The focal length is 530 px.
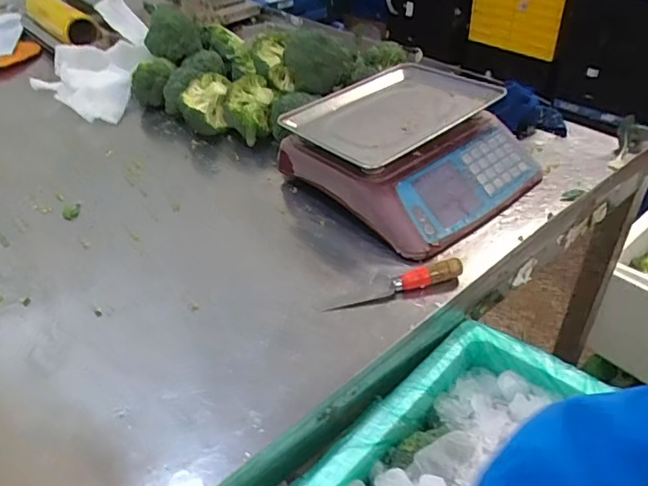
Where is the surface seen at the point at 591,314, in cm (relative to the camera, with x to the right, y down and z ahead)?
(59.3, 16.0, 117.1)

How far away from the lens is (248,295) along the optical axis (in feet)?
2.37

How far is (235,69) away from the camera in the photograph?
3.684 feet

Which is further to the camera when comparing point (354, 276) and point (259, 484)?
point (354, 276)

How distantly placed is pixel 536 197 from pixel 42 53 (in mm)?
1380

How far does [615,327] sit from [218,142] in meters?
0.95

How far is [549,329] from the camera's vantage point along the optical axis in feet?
5.33

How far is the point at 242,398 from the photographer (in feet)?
1.95

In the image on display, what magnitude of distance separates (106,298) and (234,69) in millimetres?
606

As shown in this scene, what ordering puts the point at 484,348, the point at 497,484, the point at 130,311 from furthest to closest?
the point at 130,311, the point at 484,348, the point at 497,484

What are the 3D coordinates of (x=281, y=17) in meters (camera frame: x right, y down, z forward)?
(-0.126, -0.670, 1.562)

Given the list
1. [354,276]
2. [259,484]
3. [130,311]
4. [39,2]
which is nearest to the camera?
[259,484]

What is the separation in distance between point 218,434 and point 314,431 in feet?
0.34

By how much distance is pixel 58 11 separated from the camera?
55.99 inches

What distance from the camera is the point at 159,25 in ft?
3.80

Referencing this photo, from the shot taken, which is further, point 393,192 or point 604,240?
point 604,240

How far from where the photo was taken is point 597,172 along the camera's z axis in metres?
0.86

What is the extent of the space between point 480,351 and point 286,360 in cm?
23.9

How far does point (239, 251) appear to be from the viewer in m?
0.79

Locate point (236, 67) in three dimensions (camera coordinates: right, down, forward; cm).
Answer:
(-18.6, -37.4, 112.4)

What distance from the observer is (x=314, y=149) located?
2.653 ft

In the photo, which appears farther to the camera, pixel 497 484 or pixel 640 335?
pixel 640 335

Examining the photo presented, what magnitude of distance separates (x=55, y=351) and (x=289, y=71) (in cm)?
65.2
